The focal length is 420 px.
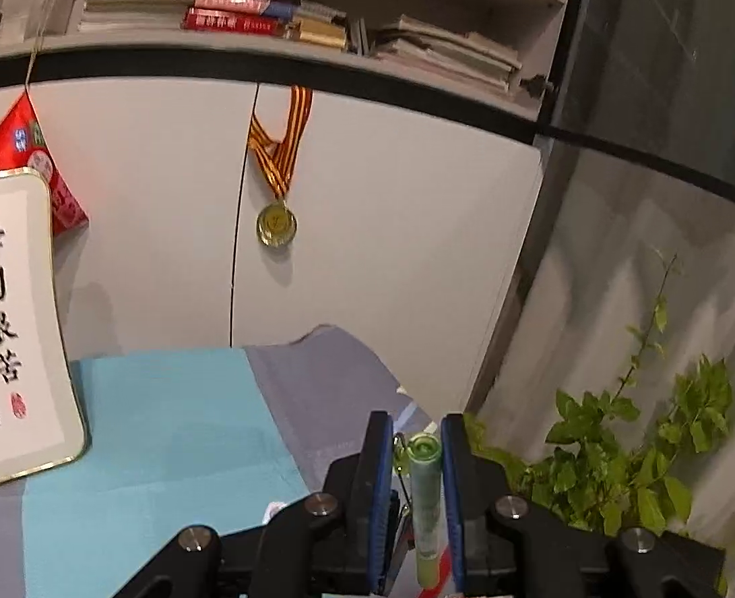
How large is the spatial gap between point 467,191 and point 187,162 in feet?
1.494

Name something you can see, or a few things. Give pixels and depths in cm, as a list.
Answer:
- green pen (423, 505): 11.5 cm

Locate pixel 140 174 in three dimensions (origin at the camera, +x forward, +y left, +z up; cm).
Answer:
(49.3, 31.8, 17.2)

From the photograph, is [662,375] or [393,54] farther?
[393,54]

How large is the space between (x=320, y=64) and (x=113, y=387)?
499mm

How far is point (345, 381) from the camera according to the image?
1.519 ft

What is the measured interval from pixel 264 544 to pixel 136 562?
0.246m

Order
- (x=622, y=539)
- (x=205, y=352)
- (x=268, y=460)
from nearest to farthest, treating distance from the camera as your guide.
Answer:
(x=622, y=539) → (x=268, y=460) → (x=205, y=352)

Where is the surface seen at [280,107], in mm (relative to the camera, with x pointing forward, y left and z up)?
(524, 127, 265)

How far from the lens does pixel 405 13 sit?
74.3 centimetres

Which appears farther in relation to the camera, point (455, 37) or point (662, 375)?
point (455, 37)

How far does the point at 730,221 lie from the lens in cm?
44.3

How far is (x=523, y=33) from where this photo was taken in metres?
0.698

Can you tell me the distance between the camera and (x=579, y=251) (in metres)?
0.756

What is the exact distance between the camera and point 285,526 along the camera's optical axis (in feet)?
0.240

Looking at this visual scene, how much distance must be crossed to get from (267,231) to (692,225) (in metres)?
0.667

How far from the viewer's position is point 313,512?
7.8 centimetres

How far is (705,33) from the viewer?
403mm
